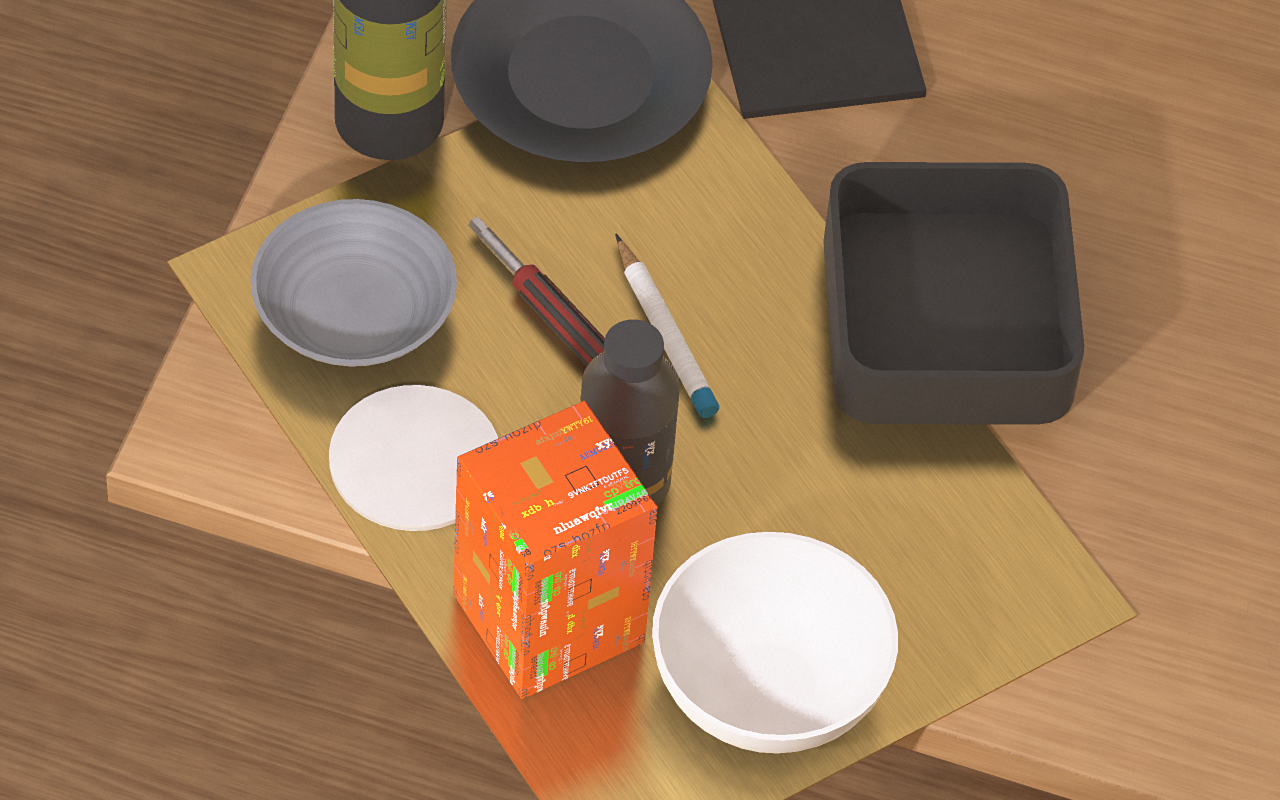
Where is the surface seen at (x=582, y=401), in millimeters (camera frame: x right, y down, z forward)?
(-28, 1, 2288)

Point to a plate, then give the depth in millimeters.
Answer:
[582,73], 2565 millimeters

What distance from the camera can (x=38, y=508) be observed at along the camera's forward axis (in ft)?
10.254

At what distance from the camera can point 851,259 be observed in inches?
98.44

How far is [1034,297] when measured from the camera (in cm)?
249.1

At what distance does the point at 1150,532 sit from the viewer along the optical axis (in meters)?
2.413

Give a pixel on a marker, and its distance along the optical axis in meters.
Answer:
[669, 333], 2.455 meters

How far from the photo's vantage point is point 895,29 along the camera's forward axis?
2593 mm

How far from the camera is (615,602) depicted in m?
2.307

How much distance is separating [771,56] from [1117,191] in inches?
8.14

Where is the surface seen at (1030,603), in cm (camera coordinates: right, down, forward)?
(20.1, 10.5, 238.1)

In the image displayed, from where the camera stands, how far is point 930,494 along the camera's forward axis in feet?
7.932

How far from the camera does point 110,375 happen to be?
319.2cm

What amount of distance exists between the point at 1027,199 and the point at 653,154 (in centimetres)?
20.6

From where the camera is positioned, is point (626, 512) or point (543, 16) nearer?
point (626, 512)

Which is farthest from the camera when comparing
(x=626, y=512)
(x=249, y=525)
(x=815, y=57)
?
(x=815, y=57)

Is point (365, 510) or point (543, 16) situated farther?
point (543, 16)

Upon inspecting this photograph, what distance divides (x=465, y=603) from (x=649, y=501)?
146 millimetres
